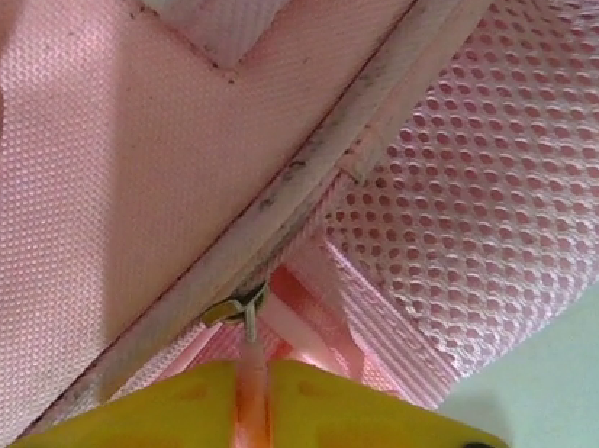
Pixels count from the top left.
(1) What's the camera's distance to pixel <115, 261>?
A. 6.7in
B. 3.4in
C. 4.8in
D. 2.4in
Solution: B
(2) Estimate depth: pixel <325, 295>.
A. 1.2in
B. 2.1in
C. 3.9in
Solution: C
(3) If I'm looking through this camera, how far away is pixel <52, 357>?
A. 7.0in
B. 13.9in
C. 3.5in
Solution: C
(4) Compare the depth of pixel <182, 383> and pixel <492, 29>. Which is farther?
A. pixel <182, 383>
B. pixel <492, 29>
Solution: B
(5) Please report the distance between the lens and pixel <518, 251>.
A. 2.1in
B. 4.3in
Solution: B
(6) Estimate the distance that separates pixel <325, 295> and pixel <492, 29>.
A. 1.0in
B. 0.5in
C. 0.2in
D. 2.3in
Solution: D
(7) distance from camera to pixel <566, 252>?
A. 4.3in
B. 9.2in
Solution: A
